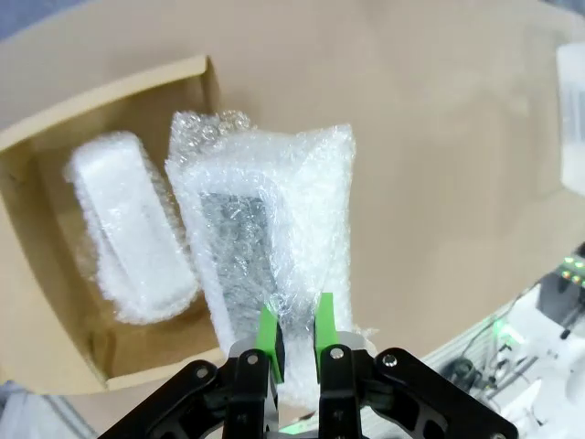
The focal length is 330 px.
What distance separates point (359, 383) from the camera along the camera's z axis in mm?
100

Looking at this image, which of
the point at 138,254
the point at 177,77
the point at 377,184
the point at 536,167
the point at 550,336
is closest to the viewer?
the point at 177,77

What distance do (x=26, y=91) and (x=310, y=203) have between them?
302 millimetres

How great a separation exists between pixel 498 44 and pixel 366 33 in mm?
246

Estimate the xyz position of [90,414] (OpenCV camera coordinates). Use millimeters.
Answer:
(-280, 260, 341)

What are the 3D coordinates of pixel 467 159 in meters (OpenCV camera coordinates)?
(0.243, -0.092, 0.420)

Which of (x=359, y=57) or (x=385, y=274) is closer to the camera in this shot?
(x=359, y=57)

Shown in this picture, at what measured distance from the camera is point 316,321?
12.8 centimetres

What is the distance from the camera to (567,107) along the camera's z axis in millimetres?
459

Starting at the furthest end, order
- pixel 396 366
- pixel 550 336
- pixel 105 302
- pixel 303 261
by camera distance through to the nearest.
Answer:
pixel 550 336 → pixel 105 302 → pixel 303 261 → pixel 396 366

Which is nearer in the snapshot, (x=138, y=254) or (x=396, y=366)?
(x=396, y=366)

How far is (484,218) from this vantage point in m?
0.47

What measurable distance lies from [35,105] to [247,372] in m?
0.31

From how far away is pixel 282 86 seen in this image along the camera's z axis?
0.31 metres

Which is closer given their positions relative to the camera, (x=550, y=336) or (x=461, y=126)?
(x=461, y=126)

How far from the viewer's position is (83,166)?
199mm

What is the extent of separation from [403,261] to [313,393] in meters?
0.30

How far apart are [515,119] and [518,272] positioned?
1.010 feet

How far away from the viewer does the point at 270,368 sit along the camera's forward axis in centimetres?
10.4

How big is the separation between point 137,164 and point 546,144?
65.0cm

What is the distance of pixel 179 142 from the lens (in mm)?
155

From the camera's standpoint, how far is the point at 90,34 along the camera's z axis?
0.760 feet

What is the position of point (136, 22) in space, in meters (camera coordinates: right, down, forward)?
(-0.148, -0.189, 0.244)
